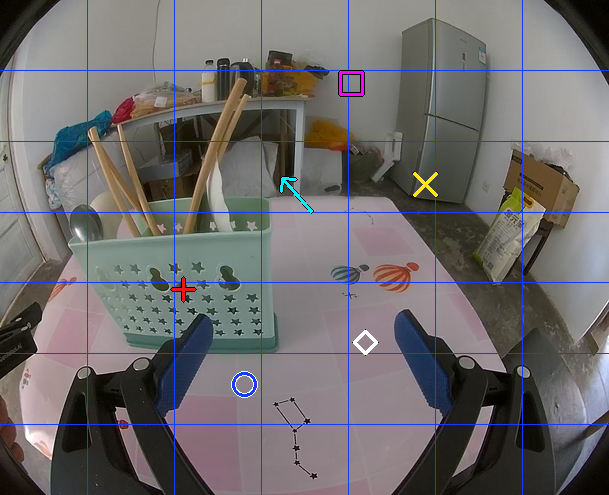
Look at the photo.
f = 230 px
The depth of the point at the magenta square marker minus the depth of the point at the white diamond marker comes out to 1.49m.
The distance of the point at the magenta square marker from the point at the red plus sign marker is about 2.29m.
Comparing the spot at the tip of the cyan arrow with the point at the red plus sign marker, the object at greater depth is the spot at the tip of the cyan arrow.
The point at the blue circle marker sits 0.19m from the camera.
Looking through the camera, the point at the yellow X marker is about 1.71m away.
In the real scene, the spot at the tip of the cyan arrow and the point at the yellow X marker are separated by 1.18m, point to point.
